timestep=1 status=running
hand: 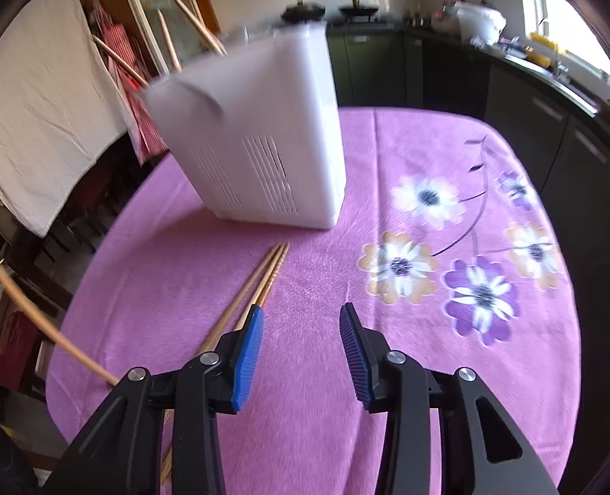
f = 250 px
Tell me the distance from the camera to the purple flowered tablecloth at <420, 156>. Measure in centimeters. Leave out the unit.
25.4

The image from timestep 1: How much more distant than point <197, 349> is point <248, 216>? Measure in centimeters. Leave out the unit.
6.0

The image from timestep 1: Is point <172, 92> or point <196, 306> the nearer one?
point <172, 92>

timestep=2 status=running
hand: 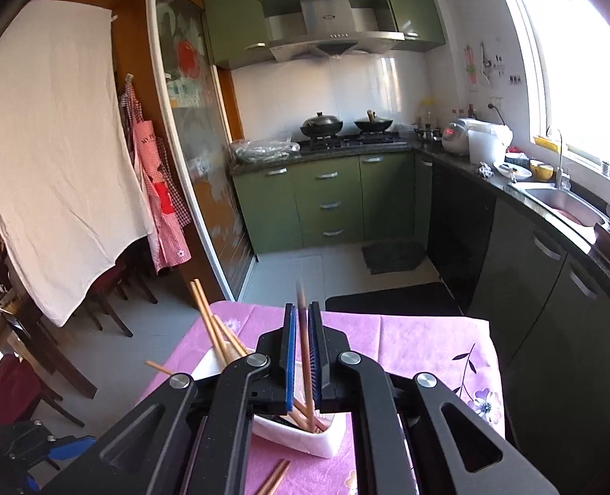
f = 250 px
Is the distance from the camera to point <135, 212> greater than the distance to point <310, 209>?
no

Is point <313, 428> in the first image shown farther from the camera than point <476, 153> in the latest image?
no

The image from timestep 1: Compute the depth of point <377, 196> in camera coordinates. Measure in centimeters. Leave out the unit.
22.7

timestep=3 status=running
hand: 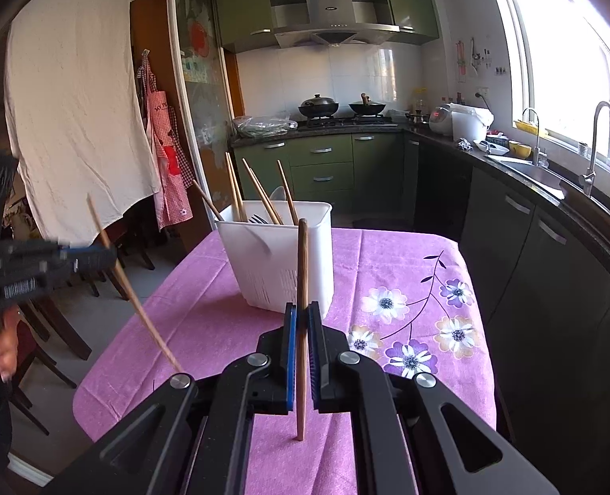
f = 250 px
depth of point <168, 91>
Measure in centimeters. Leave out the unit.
97.6

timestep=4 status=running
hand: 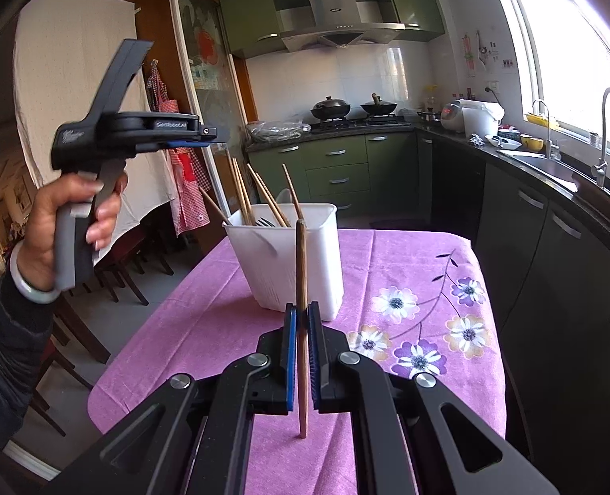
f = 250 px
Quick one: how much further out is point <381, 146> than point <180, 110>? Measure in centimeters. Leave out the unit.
56.7

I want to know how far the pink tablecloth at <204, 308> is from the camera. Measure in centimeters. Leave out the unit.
41.3

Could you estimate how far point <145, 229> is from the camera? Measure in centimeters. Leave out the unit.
171.8

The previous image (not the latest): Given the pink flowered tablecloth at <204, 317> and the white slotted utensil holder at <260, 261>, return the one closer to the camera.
white slotted utensil holder

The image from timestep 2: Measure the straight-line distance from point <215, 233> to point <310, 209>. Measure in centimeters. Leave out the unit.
71.1

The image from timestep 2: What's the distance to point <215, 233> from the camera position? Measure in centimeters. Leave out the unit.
137.3

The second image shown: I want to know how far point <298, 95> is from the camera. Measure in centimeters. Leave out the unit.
178.2

